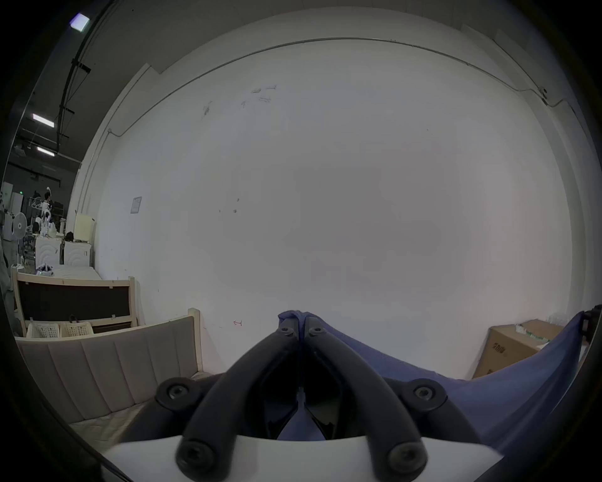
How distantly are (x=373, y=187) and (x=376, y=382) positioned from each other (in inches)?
29.28

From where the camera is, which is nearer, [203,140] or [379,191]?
[379,191]

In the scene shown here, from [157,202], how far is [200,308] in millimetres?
922

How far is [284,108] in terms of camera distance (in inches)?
33.89

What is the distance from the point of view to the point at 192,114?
115.4 centimetres

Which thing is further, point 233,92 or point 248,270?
point 233,92

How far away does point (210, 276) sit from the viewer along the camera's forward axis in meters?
0.85

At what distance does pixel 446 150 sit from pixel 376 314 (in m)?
0.83

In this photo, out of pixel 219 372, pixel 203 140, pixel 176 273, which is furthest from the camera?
pixel 203 140

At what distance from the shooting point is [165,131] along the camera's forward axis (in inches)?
49.44

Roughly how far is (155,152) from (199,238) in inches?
51.21

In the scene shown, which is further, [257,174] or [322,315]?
[257,174]

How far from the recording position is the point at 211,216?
89.4 cm

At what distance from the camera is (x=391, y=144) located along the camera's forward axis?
2.218ft

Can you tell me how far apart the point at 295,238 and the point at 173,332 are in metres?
0.75

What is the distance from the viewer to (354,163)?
2.341 ft

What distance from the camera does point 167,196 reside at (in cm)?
105.1

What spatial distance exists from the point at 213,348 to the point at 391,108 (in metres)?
1.64

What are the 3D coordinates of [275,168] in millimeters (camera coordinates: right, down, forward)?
(-128, -356, 817)

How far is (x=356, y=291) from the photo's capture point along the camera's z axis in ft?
2.17

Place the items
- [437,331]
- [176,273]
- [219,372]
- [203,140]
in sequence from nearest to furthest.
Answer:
[437,331]
[219,372]
[176,273]
[203,140]

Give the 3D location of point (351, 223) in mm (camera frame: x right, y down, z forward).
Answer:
(202, -71, 694)

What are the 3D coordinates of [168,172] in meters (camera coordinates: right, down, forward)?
(-1.060, -0.551, 1.095)
